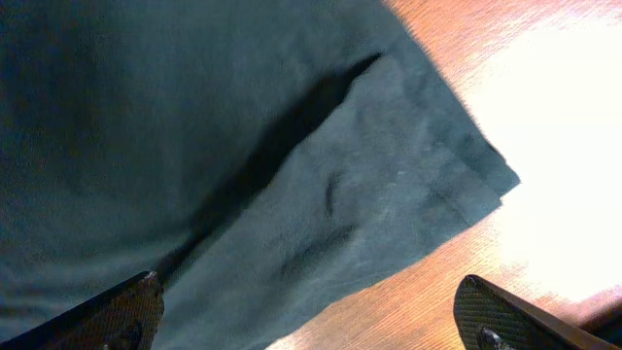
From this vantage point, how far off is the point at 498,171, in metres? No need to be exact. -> The estimated depth of the point at 498,171 from the camera is 0.19 metres.
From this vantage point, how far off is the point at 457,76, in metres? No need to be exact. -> The estimated depth of the point at 457,76 from the camera is 0.19 metres.
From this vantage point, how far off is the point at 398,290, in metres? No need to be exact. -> The estimated depth of the point at 398,290 from the camera is 0.23 metres.
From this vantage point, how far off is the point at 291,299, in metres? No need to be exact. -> The estimated depth of the point at 291,299 from the camera is 0.24 metres.
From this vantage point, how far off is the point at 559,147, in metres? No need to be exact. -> The estimated depth of the point at 559,147 from the camera is 0.19 metres.
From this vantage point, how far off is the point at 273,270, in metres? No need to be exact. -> The estimated depth of the point at 273,270 from the camera is 0.23 metres.
